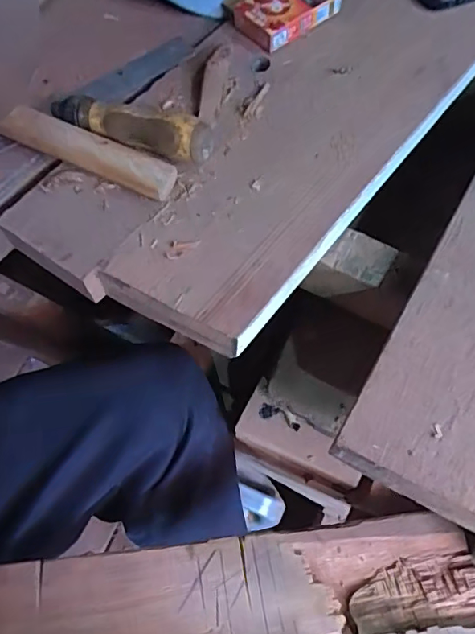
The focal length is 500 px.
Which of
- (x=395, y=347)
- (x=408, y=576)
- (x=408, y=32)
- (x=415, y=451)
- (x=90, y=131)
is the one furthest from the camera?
(x=408, y=32)

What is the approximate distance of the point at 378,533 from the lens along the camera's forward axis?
385 millimetres

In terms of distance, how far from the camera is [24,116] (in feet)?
1.364

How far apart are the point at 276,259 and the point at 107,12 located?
315 millimetres

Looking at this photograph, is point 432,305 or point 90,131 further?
point 90,131

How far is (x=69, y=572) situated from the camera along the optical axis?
34.6 cm

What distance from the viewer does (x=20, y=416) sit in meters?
0.402

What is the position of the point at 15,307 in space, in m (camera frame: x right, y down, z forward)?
(-0.267, -0.008, 0.604)

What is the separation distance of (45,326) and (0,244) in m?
0.116

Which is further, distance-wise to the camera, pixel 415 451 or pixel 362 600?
pixel 362 600

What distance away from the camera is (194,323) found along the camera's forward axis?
35.2 cm

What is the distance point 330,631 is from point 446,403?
6.92 inches

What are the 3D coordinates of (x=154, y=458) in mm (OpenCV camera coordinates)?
(-71, 124, 424)

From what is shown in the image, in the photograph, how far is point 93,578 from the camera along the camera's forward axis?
1.127ft

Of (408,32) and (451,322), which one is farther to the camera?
(408,32)

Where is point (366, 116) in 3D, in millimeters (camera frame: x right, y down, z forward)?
(106, -162, 416)

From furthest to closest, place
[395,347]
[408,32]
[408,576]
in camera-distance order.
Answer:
[408,32], [408,576], [395,347]

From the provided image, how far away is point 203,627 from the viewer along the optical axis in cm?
32.5

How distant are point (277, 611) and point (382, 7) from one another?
521 mm

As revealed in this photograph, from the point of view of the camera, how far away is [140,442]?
0.417 m

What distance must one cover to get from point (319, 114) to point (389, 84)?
67 millimetres

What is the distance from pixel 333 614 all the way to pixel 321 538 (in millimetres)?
54

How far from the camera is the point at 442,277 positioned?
35.7 centimetres
